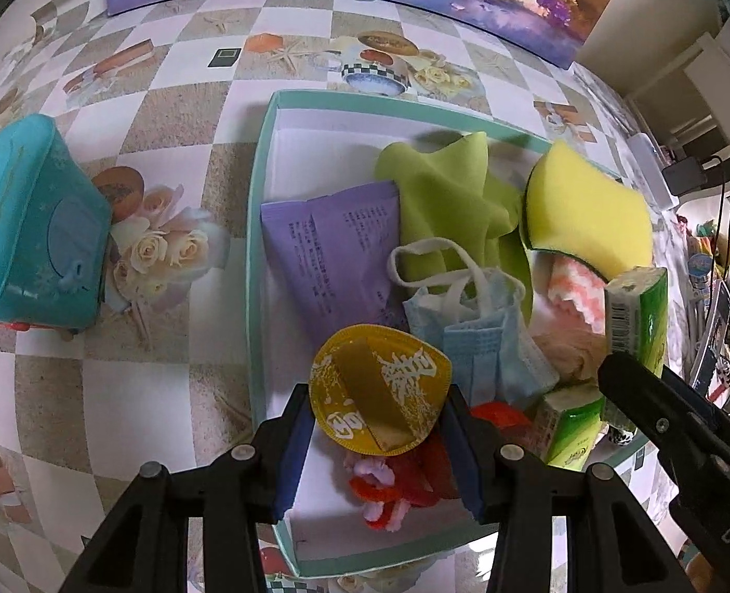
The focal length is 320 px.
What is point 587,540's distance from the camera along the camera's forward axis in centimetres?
4.2

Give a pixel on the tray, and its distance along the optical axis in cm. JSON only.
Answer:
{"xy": [259, 244], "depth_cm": 12.6}

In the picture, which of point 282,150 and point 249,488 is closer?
point 249,488

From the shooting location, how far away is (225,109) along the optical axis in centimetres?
16.4

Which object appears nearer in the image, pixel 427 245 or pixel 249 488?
pixel 249 488

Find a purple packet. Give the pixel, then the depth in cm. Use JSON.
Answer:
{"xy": [334, 250], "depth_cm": 12.6}

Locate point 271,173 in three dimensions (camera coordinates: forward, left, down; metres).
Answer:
(0.157, 0.050, -0.066)

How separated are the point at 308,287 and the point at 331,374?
36 mm

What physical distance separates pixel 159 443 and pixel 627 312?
8.30 inches

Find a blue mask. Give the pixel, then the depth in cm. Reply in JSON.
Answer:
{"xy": [479, 344], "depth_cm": 11.8}

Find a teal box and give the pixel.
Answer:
(28, 225)

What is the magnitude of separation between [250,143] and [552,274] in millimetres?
203

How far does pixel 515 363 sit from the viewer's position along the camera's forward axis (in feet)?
0.416

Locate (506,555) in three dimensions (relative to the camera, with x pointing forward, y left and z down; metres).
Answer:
(0.041, -0.027, 0.049)

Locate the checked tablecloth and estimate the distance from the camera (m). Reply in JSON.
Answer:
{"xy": [142, 379], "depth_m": 0.124}

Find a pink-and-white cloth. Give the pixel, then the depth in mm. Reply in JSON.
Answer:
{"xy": [573, 292], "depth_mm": 165}

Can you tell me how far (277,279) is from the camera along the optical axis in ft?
0.470

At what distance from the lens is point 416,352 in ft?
0.349

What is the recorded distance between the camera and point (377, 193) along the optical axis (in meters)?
0.137

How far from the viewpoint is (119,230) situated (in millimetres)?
135

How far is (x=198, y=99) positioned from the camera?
0.528 feet

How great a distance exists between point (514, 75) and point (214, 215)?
1.033 ft

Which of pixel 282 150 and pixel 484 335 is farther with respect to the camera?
pixel 282 150
